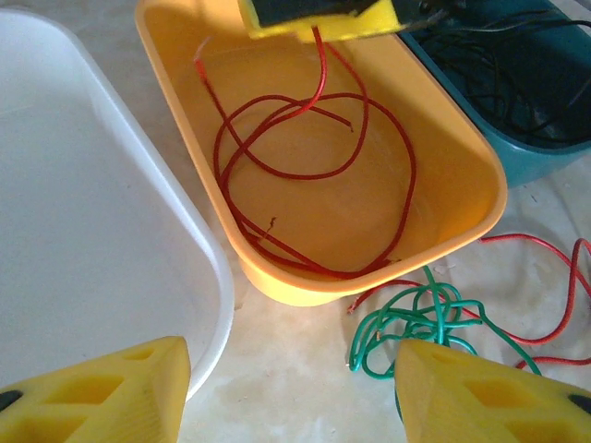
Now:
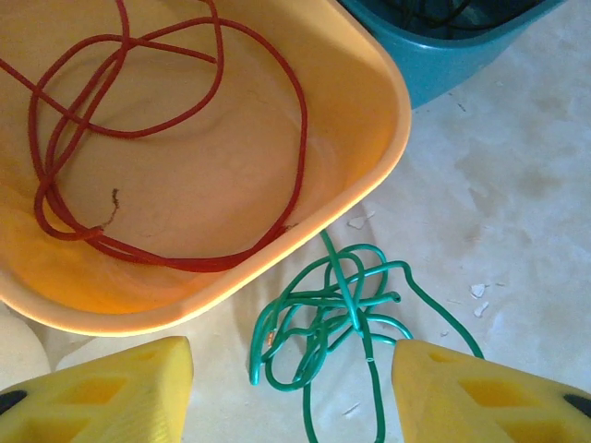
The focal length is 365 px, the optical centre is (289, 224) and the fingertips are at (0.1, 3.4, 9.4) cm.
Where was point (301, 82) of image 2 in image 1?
[416, 155]
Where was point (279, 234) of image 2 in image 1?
[384, 265]
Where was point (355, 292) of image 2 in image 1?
[441, 316]
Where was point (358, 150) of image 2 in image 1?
[454, 215]
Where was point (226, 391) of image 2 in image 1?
[329, 372]
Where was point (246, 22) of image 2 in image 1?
[381, 103]
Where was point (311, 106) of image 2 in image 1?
[420, 174]
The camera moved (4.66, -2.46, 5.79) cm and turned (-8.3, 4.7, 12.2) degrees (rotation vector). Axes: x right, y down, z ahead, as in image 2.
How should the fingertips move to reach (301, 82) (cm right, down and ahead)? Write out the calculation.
Match in image 1: (416, 155)
Lens distortion: small
With the camera's turn undone = (416, 155) rotated by (8.3, -4.7, -12.2) degrees = (365, 78)
Disparity in x = 365 - 301 = 64 px
Pixels from centre = 365 - 289 = 76 px
Depth = (focal length · move right - pixels from centre · move ahead) / disparity = (365 · 4.66 - 76 · 5.79) / 64 = (1700.9 - 440.04) / 64 = 1260.86 / 64 = 19.7 cm
Right of the camera = (x - centre x) · depth / focal length = (301 - 289) · 19.7 / 365 = 0.6 cm
Down from the camera = (y - centre y) · depth / focal length = (82 - 224) · 19.7 / 365 = -7.7 cm
From the fingertips = (right, down, depth) - fingertips = (0.6, -7.7, 19.7) - (0.1, 3.4, 9.4) = (0.5, -11.1, 10.3) cm
Between the fingers? no
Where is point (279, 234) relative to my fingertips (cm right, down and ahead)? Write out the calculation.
Match in image 1: (384, 265)
Lens distortion: small
With the camera's turn undone = (384, 265) rotated by (8.3, -4.7, -12.2) degrees = (353, 195)
Disparity in x = 353 - 279 = 74 px
Pixels from centre = 353 - 289 = 64 px
Depth = (focal length · move right - pixels from centre · move ahead) / disparity = (365 · 4.66 - 64 · 5.79) / 74 = (1700.9 - 370.56) / 74 = 1330.34 / 74 = 18.0 cm
Right of the camera = (x - centre x) · depth / focal length = (279 - 289) · 18.0 / 365 = -0.5 cm
Down from the camera = (y - centre y) · depth / focal length = (234 - 224) · 18.0 / 365 = 0.5 cm
From the fingertips = (right, down, depth) - fingertips = (-0.5, 0.5, 18.0) - (0.1, 3.4, 9.4) = (-0.6, -2.9, 8.6) cm
Between the fingers? no
